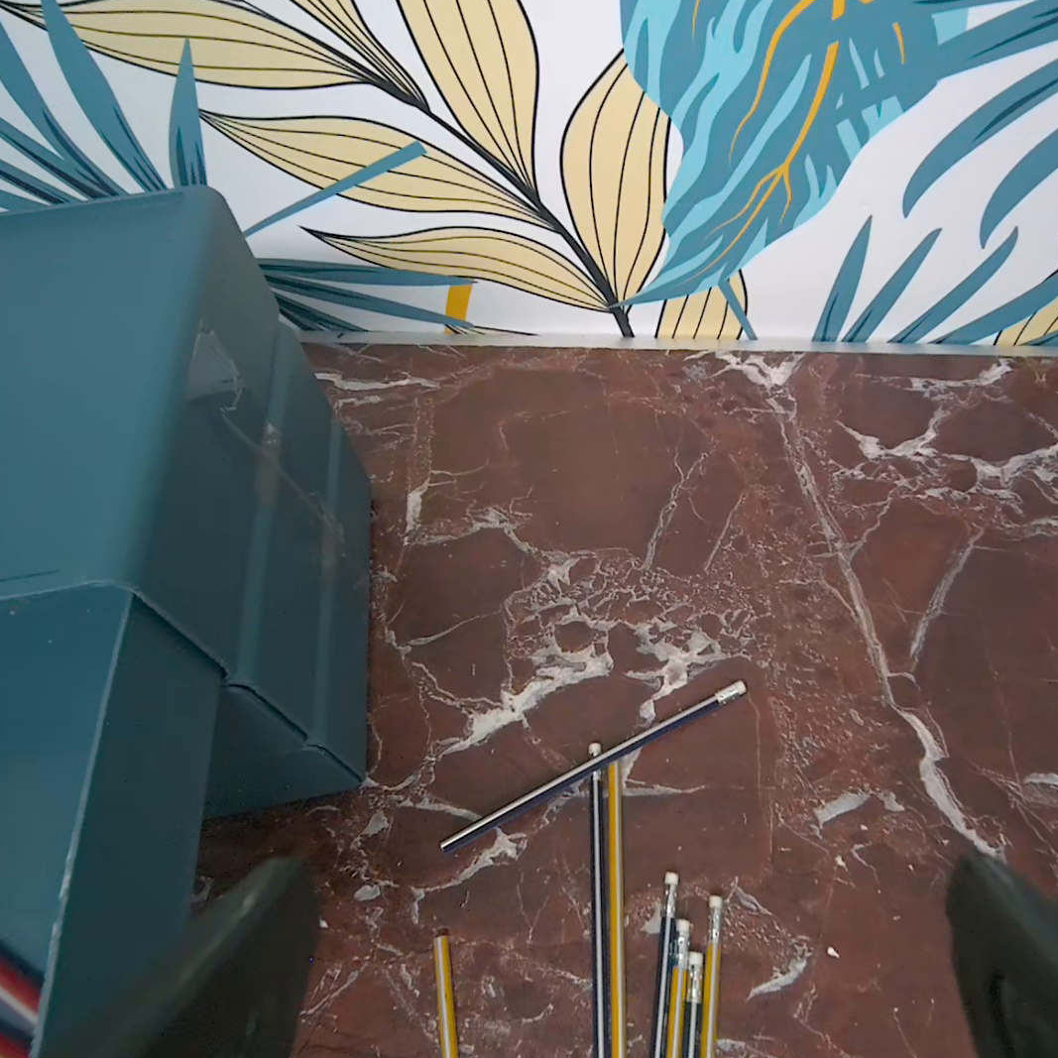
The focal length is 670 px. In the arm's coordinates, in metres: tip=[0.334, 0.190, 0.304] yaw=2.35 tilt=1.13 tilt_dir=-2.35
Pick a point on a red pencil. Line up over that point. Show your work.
Red pencil: at (11, 985)
Going straight down, the gripper lands at: (644, 1019)
Error right in the picture ≈ -0.197 m
Error up in the picture ≈ 0.000 m
Picture right, in the arm's axes = (cos(yaw), sin(yaw)) = (cos(2.35), sin(2.35)) = (-0.703, 0.711)
Picture up, in the arm's axes = (-sin(yaw), cos(yaw)) = (-0.711, -0.703)
Move = error right × picture right + error up × picture up = -0.197 × (-0.703, 0.711) + 0.000 × (-0.711, -0.703) = (0.138, -0.140) m
New position = tip + move = (0.334, 0.190) + (0.138, -0.140) = (0.472, 0.050) m
Distance to move = √(0.138² + (-0.140)²) = 0.197 m
Lined up to begin with (within 0.02 m)? 0.197 ≥ 0.02, so no
